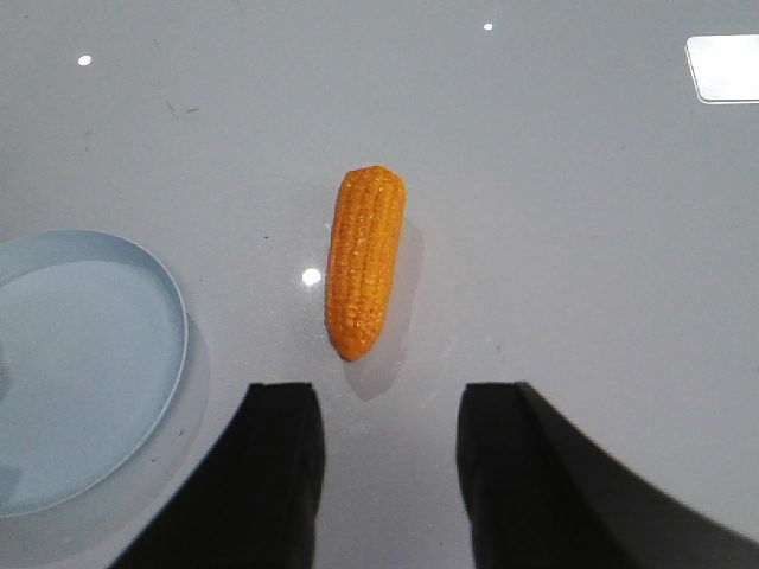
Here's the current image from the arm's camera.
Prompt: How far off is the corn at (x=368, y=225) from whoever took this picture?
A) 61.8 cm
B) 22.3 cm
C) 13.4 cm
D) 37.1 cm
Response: D

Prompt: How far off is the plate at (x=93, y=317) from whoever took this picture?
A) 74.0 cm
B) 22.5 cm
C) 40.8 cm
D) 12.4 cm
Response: C

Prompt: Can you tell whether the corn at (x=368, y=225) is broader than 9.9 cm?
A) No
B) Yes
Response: A

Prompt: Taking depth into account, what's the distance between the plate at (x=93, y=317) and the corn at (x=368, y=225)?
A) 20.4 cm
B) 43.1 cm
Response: A

